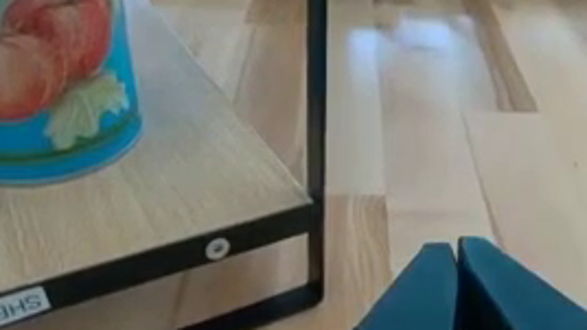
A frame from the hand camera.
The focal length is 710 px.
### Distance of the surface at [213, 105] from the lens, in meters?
~0.292 meters.

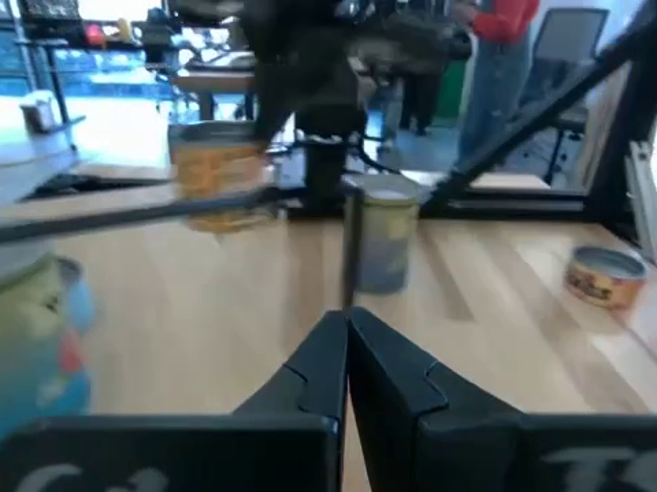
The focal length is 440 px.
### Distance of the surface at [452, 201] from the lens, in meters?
~0.579 meters.

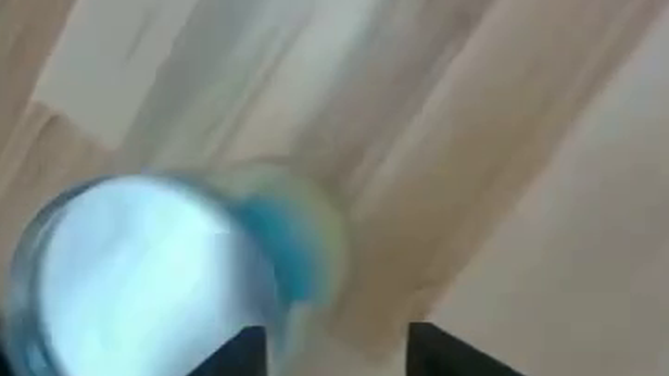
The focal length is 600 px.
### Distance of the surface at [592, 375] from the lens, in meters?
~0.208 meters.

